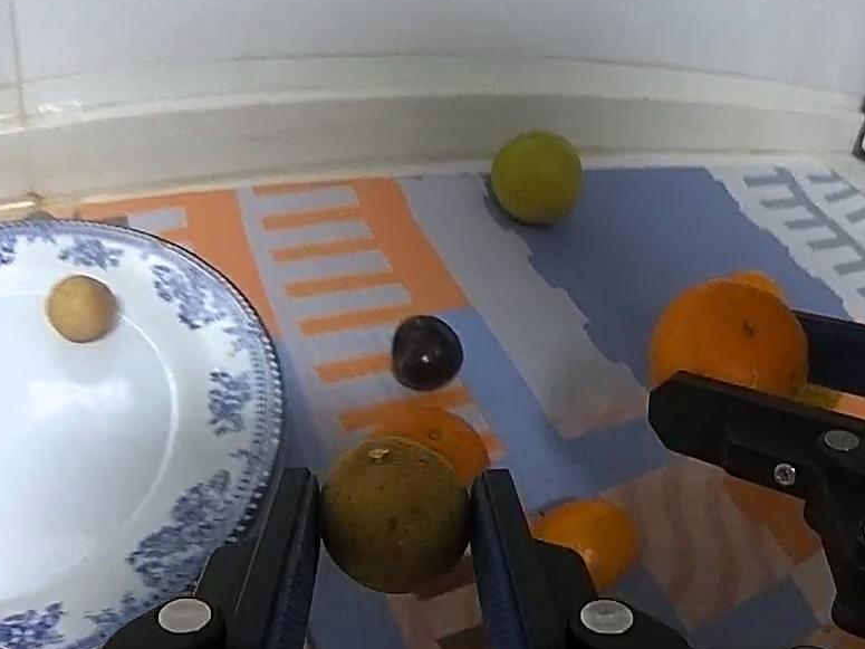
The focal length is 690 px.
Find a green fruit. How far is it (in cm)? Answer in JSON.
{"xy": [535, 178], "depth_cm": 33.7}
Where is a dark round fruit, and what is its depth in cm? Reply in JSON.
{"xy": [423, 349], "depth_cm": 24.9}
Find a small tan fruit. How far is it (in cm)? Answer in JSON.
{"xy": [82, 308], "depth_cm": 23.8}
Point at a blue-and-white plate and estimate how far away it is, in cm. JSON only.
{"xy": [64, 485], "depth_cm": 20.1}
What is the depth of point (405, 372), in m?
0.251
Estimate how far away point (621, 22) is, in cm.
40.7
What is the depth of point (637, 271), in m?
0.344
